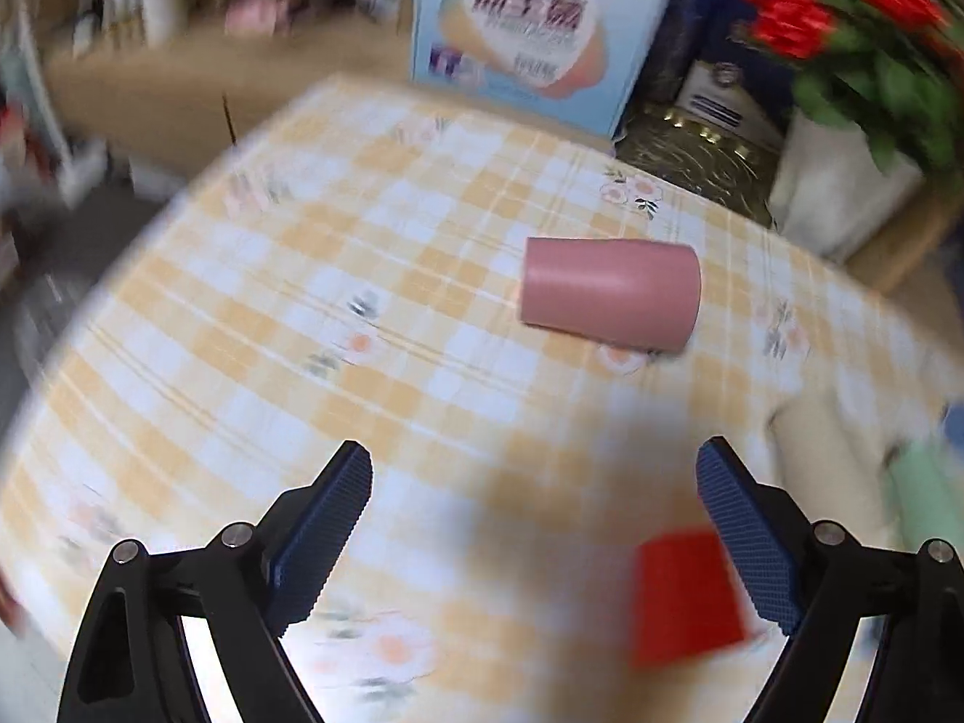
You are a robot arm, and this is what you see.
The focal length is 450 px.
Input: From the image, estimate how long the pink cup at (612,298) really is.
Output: 10.5 centimeters
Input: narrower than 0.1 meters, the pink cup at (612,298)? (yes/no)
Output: Yes
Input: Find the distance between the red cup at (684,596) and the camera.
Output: 16.9 centimeters
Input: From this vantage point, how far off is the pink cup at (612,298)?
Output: 25.4 centimeters
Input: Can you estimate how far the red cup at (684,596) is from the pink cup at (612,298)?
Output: 16.5 centimeters
